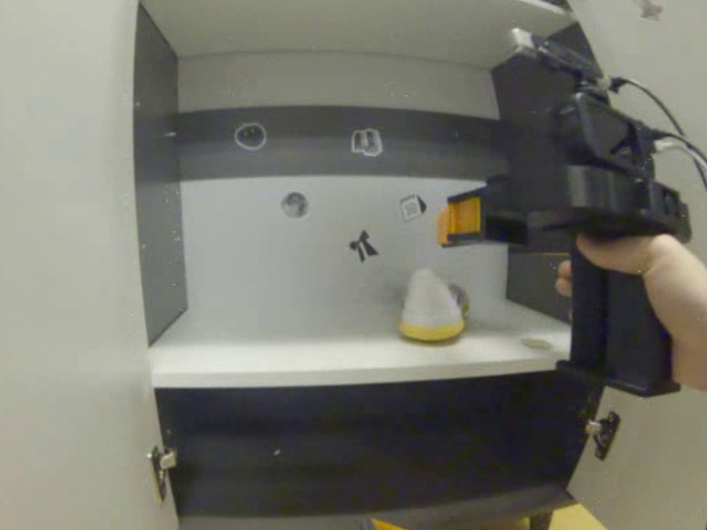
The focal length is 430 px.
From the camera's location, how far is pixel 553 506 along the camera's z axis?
393 mm

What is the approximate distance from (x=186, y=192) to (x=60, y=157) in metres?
0.309

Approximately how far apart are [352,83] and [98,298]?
0.448 meters

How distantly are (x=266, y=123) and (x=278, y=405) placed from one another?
1.425 feet

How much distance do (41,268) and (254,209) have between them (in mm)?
352

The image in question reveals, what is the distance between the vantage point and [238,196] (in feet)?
1.667

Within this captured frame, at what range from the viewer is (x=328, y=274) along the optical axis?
1.766 ft

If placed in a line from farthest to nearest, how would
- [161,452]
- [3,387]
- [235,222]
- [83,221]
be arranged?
[235,222] → [161,452] → [83,221] → [3,387]

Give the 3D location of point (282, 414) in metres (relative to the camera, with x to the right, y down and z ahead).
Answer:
(-0.095, 0.240, 0.557)

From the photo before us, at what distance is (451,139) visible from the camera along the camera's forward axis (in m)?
0.553

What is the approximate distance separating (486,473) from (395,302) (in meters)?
0.285

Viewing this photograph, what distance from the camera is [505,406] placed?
1.940 feet

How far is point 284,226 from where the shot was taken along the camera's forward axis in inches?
20.56

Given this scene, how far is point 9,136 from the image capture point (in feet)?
0.464

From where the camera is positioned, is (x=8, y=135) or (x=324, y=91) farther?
(x=324, y=91)

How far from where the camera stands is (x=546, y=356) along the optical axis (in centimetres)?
38.0

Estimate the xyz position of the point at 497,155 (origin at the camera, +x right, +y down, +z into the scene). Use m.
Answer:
(0.214, -0.180, 0.569)

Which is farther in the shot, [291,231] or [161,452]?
[291,231]

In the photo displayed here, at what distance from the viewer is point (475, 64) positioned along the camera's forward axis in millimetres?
552

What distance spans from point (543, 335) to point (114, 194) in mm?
452

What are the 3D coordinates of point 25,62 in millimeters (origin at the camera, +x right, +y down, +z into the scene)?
(-153, -130, 146)

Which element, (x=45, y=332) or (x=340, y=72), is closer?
(x=45, y=332)

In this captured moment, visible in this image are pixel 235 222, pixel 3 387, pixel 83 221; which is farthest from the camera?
pixel 235 222
